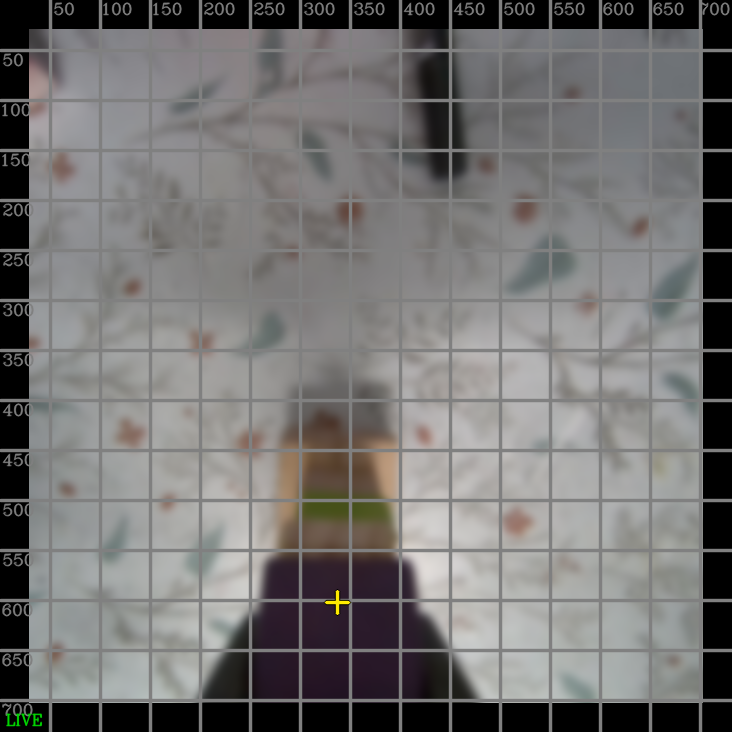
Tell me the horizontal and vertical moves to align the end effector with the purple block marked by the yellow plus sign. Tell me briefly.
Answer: Correction is 0.000 meters to the right and 0.020 meters up.
